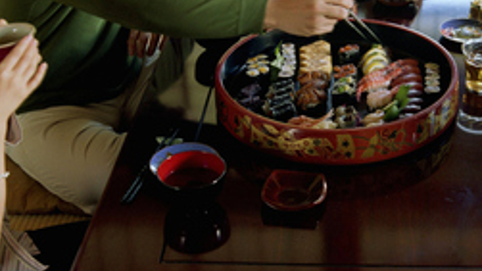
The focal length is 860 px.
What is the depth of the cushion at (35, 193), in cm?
273.2
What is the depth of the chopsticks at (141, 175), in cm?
188.8
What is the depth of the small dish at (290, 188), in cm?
181.6
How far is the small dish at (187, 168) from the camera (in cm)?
190.5
